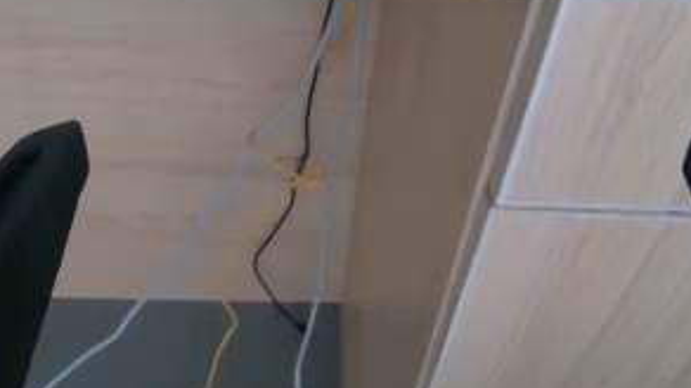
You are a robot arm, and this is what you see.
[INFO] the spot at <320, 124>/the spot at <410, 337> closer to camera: The spot at <410, 337>
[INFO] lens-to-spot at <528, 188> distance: 41.4 cm
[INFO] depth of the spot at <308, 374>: 116.1 cm
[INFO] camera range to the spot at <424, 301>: 55.0 cm
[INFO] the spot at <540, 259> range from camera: 45.0 cm
